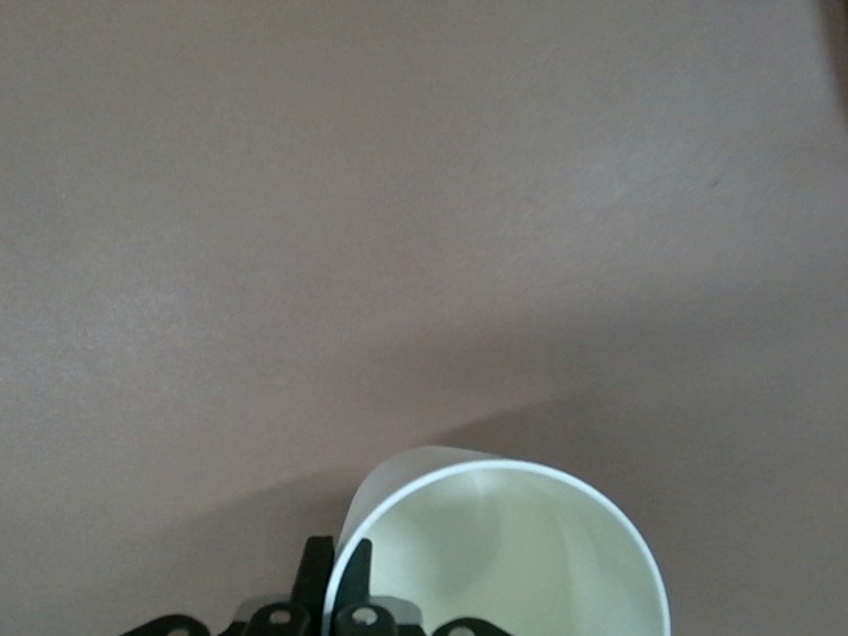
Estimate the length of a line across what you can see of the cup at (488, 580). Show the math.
Physical size ≈ 7.6 cm
Edges: (329, 580), (662, 580)
Size in pixels = 662 - 329 = 333 px
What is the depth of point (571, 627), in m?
0.16
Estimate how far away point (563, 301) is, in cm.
26.7
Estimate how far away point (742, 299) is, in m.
0.27
